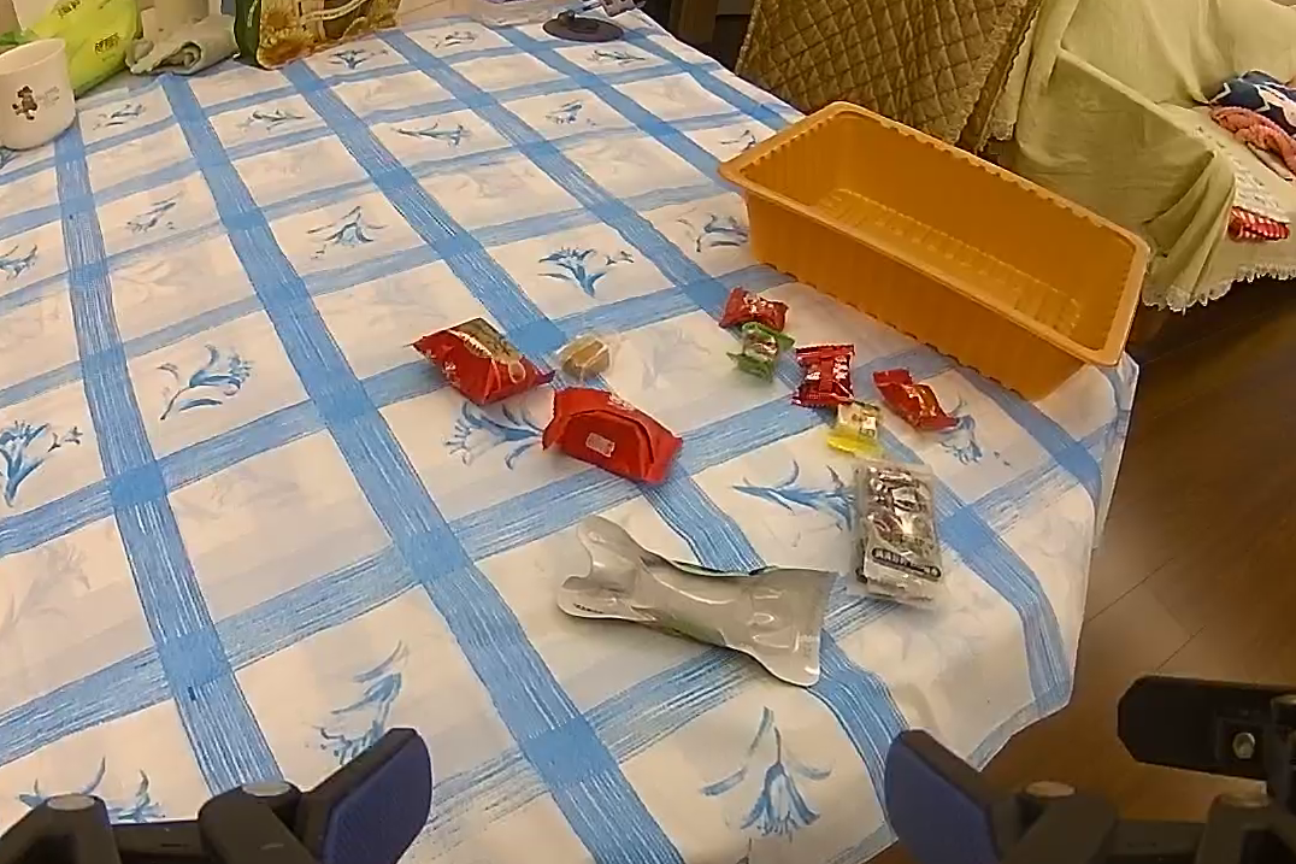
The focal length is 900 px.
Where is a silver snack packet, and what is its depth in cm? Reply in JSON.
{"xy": [765, 613], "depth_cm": 37.0}
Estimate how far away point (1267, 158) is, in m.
2.190
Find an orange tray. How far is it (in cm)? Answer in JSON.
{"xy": [1032, 282], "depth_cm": 62.8}
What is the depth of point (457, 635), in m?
0.361
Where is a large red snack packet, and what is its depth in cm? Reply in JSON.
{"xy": [598, 428], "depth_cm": 42.5}
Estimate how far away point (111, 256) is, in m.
0.510
